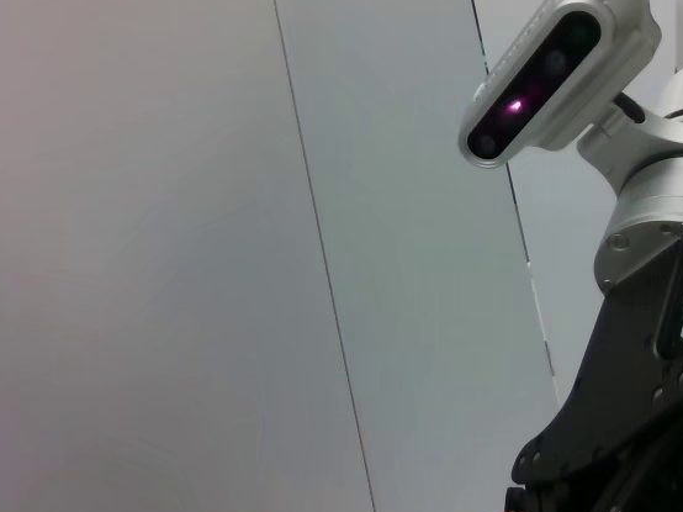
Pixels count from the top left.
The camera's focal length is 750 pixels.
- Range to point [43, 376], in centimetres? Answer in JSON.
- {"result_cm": 47.3}
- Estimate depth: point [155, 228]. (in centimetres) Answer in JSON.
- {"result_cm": 55.1}
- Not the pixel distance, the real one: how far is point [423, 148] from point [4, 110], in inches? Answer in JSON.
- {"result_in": 17.7}
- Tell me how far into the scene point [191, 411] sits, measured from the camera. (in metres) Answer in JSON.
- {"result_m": 0.548}
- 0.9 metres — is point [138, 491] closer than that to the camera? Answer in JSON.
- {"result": true}
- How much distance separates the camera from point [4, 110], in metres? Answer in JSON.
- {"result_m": 0.483}
